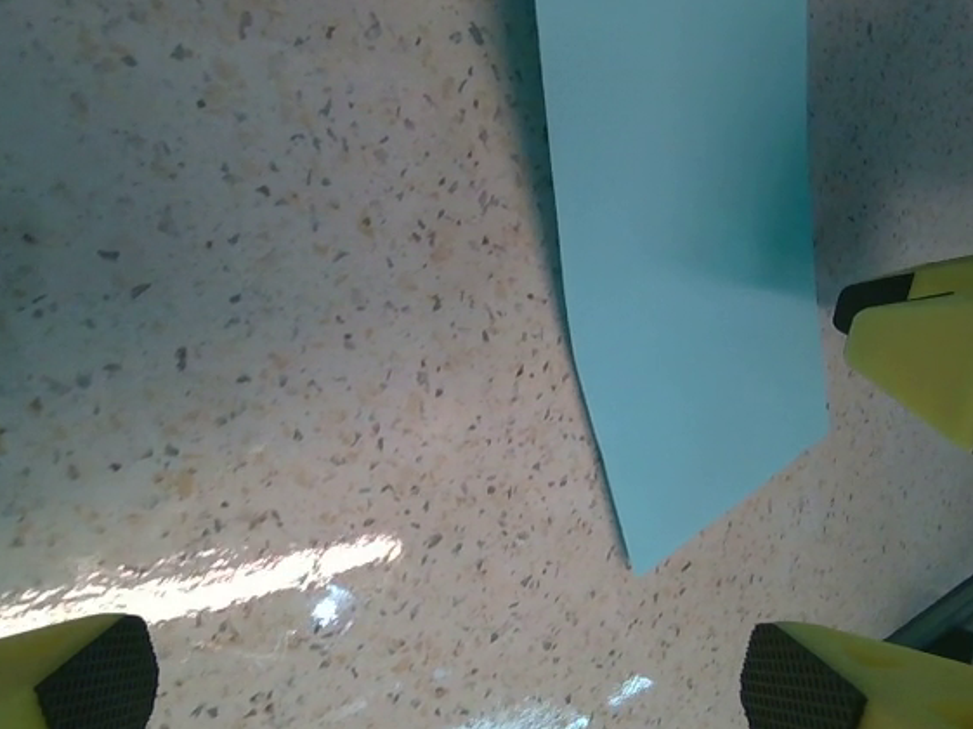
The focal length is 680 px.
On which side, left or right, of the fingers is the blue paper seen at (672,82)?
right
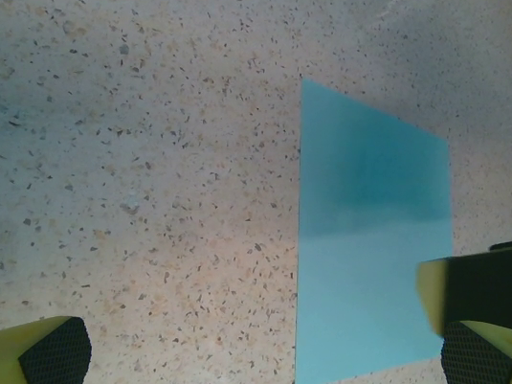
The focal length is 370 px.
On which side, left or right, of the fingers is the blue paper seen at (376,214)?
right
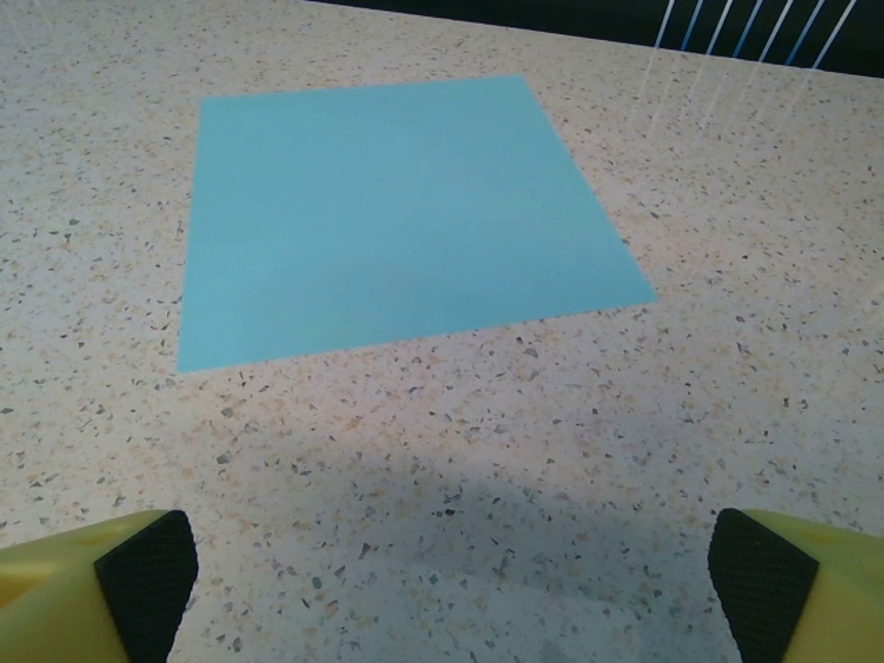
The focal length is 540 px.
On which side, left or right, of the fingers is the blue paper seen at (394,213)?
left
